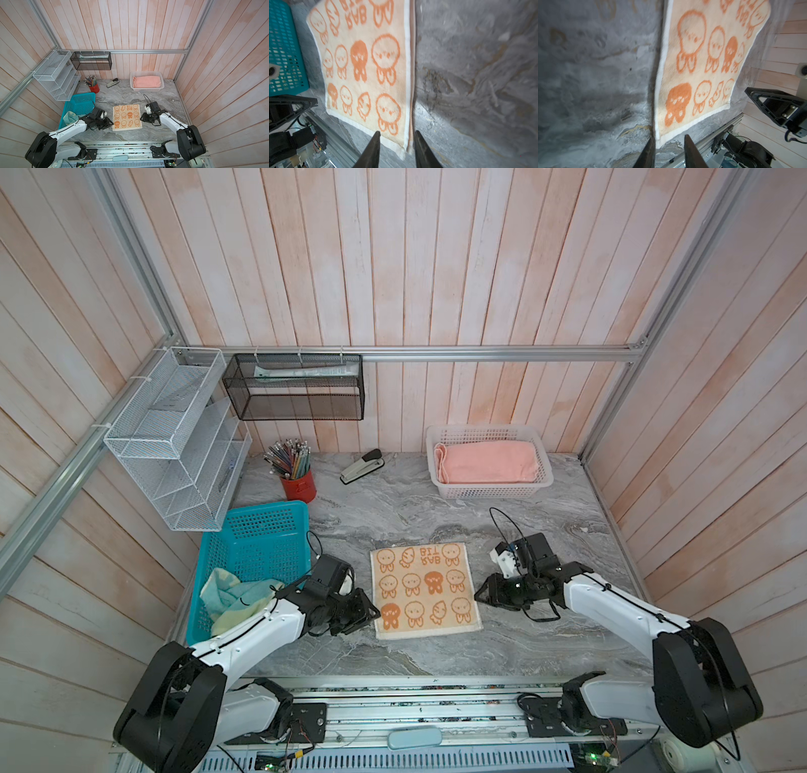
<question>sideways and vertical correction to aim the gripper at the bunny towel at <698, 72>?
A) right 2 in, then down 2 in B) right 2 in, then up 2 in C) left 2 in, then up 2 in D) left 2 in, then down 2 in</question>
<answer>B</answer>
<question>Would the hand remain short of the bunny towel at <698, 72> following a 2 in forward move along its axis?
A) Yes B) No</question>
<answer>A</answer>
